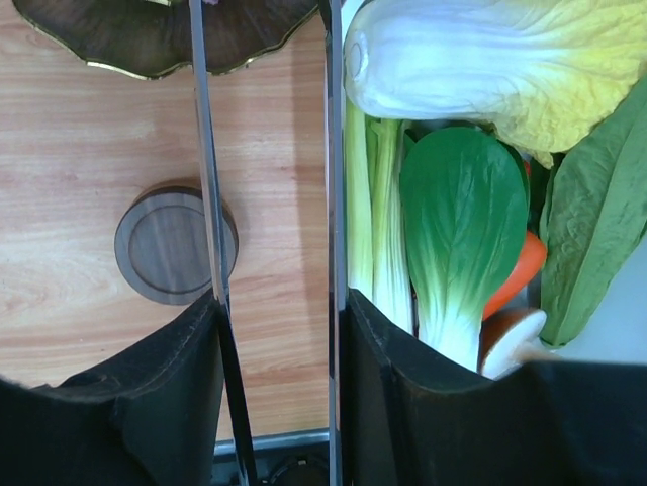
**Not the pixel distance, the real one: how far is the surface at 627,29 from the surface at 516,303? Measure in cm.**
23 cm

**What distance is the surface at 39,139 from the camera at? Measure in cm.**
30 cm

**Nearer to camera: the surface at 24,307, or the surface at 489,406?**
The surface at 489,406

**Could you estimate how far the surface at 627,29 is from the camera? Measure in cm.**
27 cm

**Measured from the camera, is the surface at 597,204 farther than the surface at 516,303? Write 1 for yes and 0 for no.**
0

